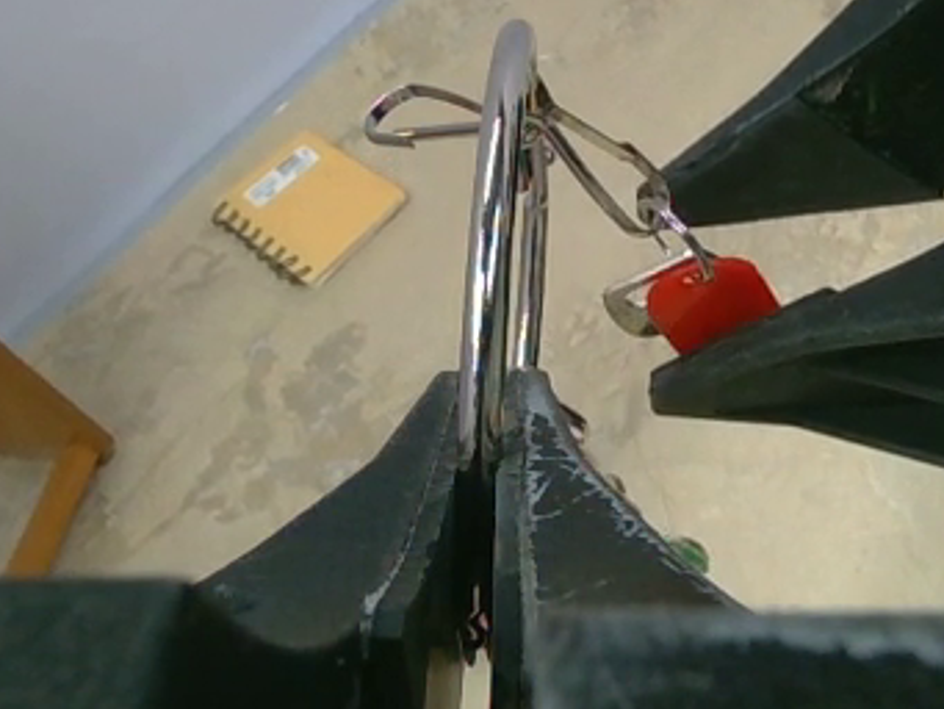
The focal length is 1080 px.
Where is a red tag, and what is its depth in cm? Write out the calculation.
Pixel: (693, 308)
Edge pixels: (654, 325), (756, 274)
Size in pixels = sqrt((756 - 654)**2 + (325 - 274)**2) = 114 px
Real size ~ 2.1 cm
Distance = focal length * real size / size in pixels = 1080 * 2.1 / 114 = 19.9 cm
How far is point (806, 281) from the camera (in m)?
0.553
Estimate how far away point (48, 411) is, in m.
0.540
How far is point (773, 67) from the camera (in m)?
0.652
